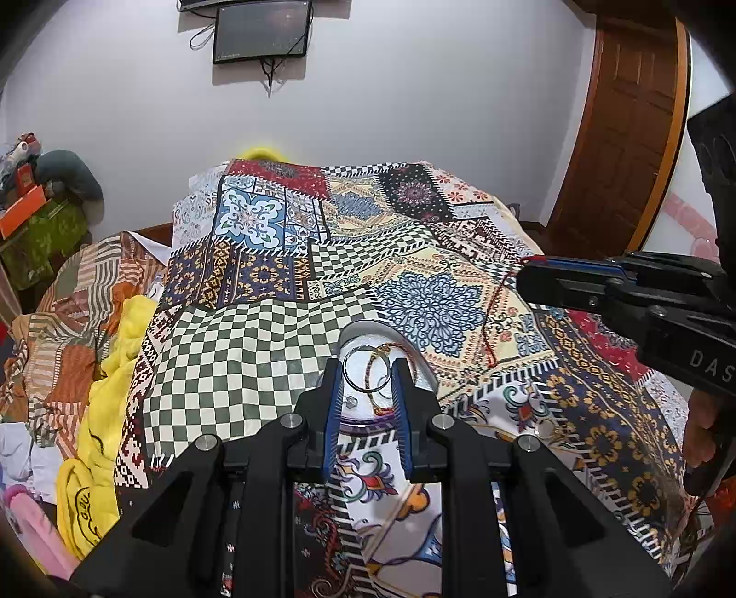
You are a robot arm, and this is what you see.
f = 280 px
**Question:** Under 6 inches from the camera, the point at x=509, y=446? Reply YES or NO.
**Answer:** YES

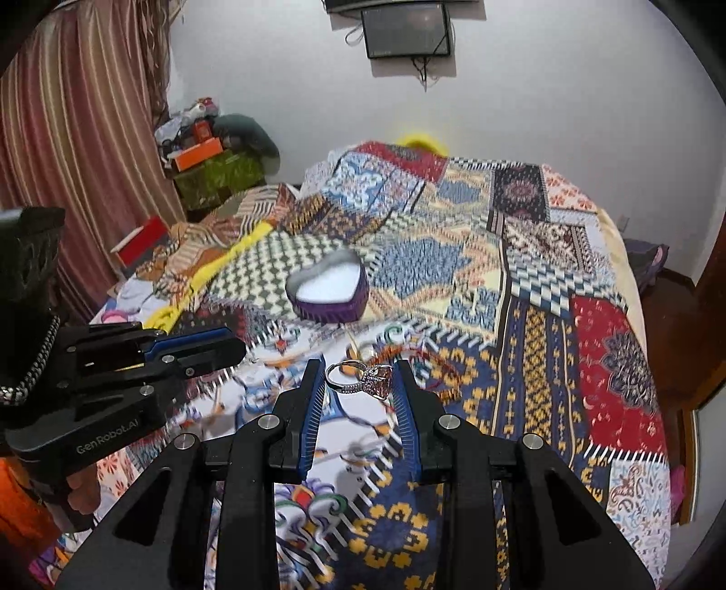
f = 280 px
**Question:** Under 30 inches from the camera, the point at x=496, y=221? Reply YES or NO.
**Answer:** YES

